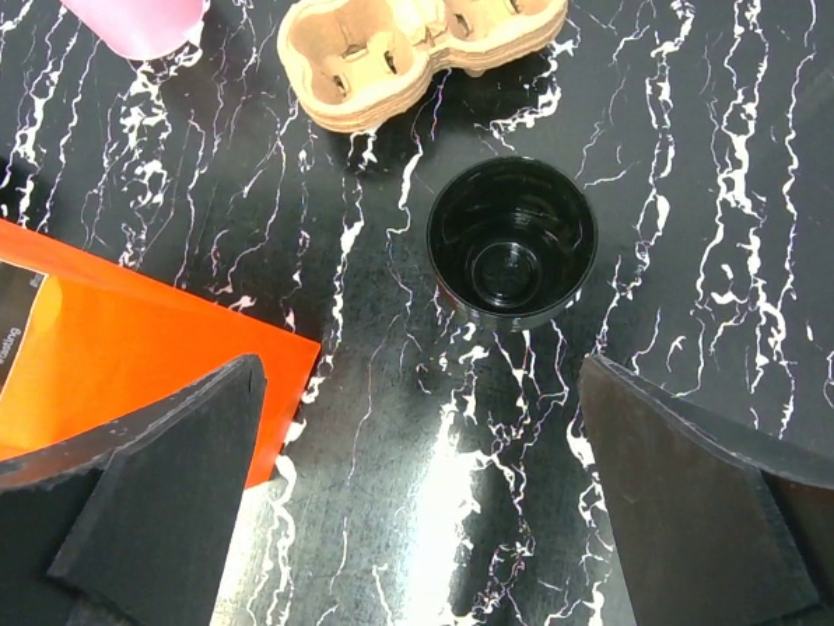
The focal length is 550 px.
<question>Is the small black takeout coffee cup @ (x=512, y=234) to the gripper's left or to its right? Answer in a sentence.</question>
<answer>Aligning the TCP with the small black takeout coffee cup @ (x=512, y=234) requires a shift to the right.</answer>
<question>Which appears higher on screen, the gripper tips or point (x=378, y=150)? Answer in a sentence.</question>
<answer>In the picture, point (x=378, y=150) appears higher than the gripper tips.</answer>
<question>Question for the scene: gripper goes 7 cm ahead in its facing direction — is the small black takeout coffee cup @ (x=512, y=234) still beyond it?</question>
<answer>Yes</answer>
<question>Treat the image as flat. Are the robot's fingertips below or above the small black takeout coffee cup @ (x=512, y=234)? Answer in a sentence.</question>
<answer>In the image, the robot's fingertips are below the small black takeout coffee cup @ (x=512, y=234).</answer>
